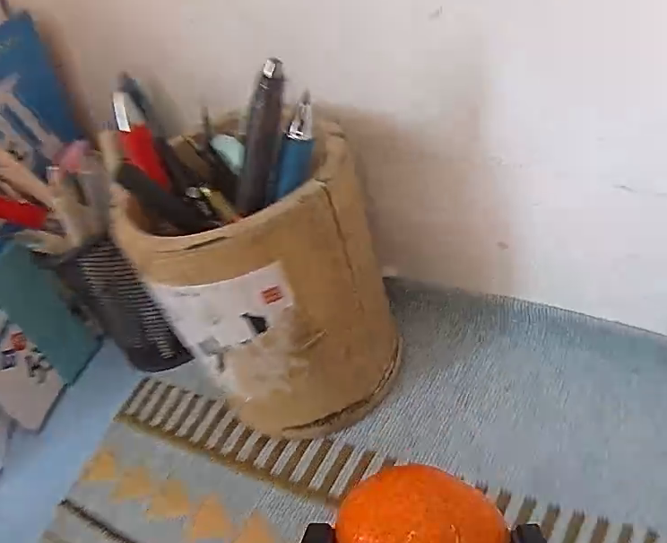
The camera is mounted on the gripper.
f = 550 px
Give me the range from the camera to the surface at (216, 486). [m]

Around 0.25 m

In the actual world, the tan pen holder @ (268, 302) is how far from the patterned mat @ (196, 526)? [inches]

Around 5 in

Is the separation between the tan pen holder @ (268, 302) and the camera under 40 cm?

Yes

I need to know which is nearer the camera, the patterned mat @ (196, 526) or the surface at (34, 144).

The patterned mat @ (196, 526)

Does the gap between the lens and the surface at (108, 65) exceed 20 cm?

Yes

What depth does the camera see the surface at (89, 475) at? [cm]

Around 28 cm

